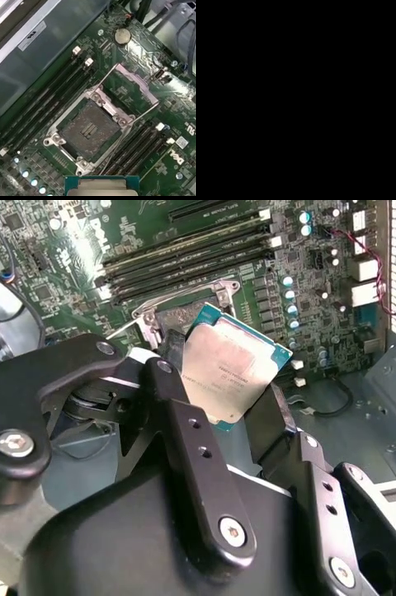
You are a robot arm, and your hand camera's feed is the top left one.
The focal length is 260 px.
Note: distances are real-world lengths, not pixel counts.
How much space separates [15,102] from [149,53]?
17.8 centimetres

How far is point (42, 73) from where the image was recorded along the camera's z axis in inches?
12.68

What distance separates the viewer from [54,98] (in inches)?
12.53

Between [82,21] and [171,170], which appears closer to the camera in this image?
[82,21]

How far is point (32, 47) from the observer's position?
0.233 metres

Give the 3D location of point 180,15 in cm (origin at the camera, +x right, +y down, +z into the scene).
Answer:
(11.0, -11.0, 35.0)

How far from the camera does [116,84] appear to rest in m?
0.325

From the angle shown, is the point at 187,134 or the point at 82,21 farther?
the point at 187,134

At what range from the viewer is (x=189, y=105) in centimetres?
32.9

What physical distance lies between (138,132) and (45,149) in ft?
0.384

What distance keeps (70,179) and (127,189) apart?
35 millimetres

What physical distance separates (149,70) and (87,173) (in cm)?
14.9

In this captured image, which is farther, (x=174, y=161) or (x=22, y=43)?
(x=174, y=161)

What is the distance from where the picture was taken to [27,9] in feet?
0.567

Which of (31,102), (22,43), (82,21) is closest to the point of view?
(22,43)

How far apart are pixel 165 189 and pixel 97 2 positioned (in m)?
0.237

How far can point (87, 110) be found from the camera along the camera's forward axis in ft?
1.046

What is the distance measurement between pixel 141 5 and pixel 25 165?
25.5 cm

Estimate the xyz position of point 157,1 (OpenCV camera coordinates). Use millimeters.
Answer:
(80, -130, 353)

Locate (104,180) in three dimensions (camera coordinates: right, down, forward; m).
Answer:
(0.004, 0.051, 0.157)

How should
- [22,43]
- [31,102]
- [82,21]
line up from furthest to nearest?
[31,102] > [82,21] > [22,43]

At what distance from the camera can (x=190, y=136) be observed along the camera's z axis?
12.84 inches

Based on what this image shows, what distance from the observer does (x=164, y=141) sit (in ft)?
1.029
